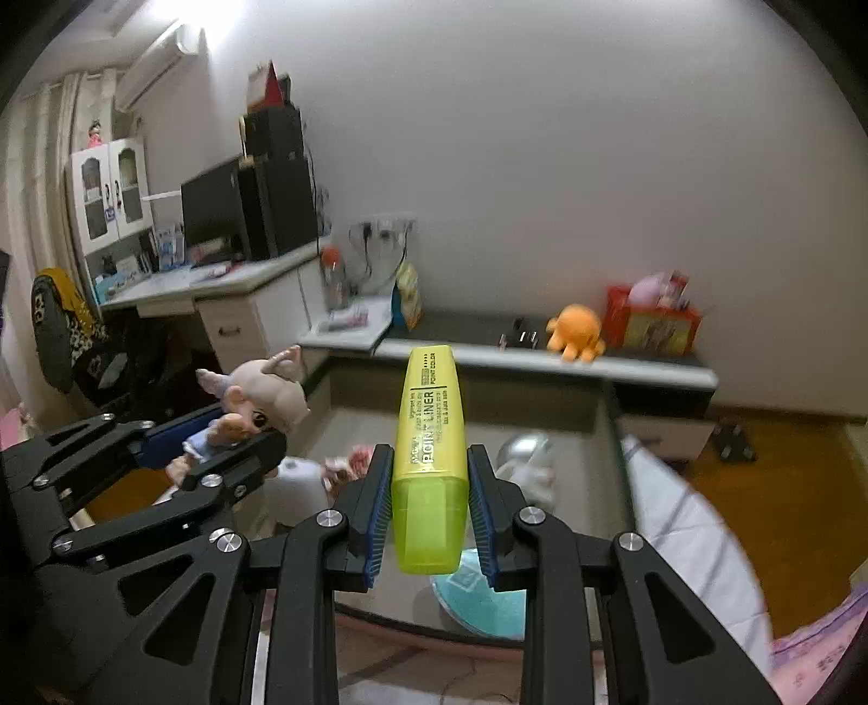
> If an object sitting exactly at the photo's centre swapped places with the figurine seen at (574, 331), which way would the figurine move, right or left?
Left.
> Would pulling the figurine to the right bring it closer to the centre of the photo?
No.
